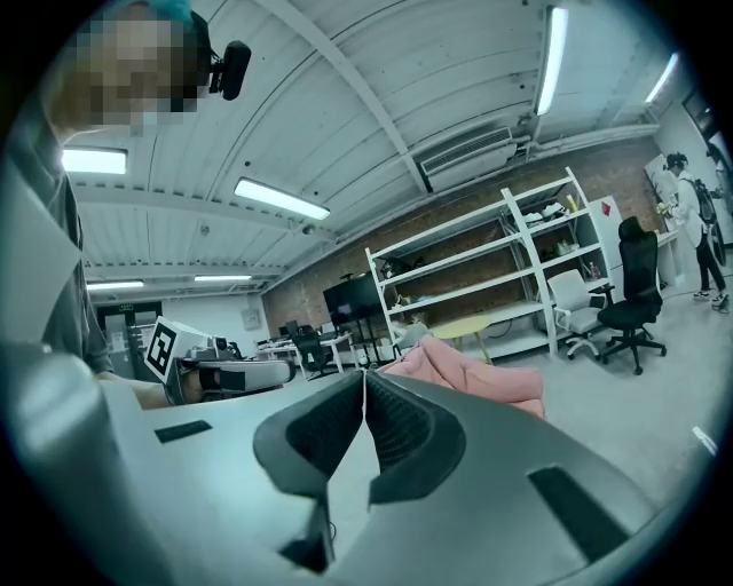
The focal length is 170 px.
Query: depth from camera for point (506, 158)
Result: Approximately 168.4 cm.
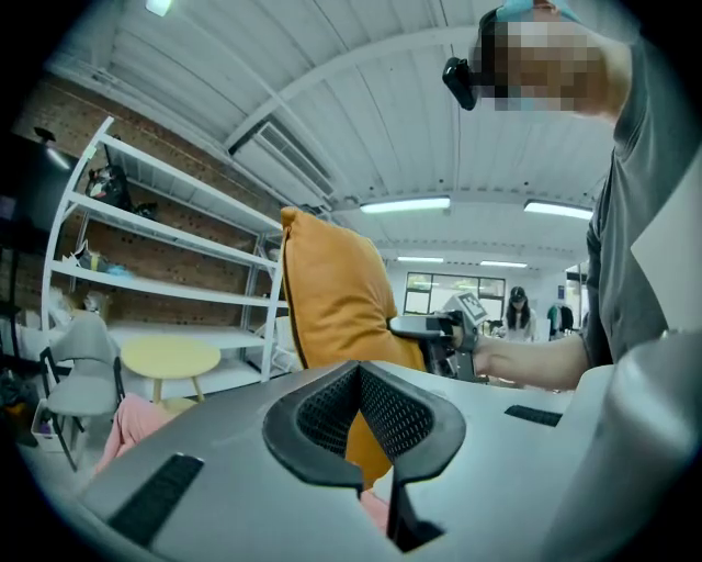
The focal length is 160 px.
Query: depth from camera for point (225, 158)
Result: Approximately 137.0 cm.
